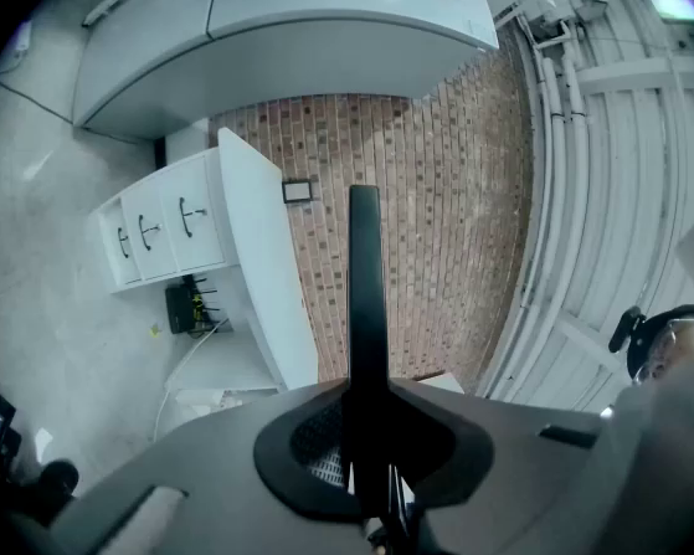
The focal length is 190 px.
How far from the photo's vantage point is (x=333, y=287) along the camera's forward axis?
1186 mm

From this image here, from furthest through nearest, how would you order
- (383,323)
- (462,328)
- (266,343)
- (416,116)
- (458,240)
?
(462,328), (458,240), (416,116), (266,343), (383,323)

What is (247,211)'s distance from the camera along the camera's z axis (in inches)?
20.14

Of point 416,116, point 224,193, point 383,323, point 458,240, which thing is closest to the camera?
point 383,323

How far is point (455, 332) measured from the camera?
57.05 inches

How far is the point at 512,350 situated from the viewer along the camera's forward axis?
4.723ft

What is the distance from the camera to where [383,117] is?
2.797 ft

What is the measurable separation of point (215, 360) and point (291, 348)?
1.621 ft

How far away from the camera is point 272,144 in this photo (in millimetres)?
863

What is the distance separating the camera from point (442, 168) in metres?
0.972

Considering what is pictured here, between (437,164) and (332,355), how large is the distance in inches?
59.33

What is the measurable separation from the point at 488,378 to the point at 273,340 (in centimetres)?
258.1

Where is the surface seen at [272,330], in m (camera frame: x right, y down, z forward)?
(-0.247, 0.173, 0.589)

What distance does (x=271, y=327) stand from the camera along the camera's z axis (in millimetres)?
582

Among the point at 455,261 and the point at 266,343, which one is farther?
the point at 455,261

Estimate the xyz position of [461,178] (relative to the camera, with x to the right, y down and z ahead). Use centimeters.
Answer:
(71.0, -64.4, 99.7)

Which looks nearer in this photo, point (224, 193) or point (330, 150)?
point (224, 193)

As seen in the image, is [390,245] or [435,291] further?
[435,291]

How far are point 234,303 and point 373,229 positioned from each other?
1.202m

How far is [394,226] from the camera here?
1.081 metres

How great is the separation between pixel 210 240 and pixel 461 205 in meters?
1.321

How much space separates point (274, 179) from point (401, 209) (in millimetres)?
699

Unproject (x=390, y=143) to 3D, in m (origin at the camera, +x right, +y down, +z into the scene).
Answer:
(0.227, -0.750, 0.909)
